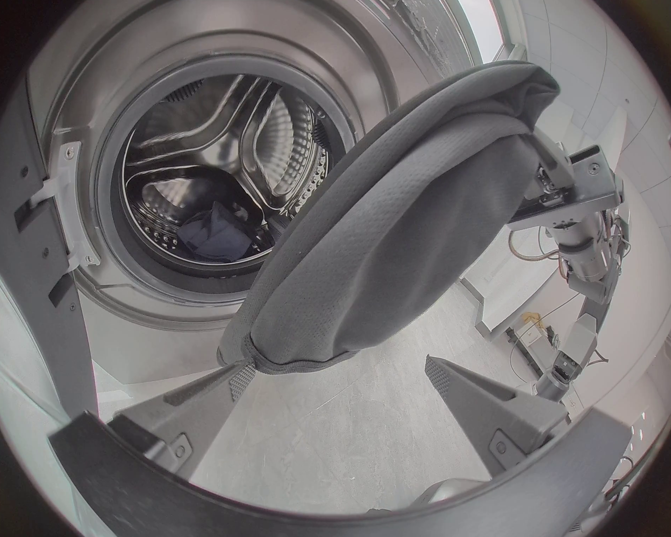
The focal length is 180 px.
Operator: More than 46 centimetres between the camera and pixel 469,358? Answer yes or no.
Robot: Yes
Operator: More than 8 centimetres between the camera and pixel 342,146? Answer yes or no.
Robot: Yes
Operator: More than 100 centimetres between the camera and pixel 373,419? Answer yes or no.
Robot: No
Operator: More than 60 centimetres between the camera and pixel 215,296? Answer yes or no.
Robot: No
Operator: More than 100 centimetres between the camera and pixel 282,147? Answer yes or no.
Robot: No
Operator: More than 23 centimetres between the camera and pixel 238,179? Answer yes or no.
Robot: Yes
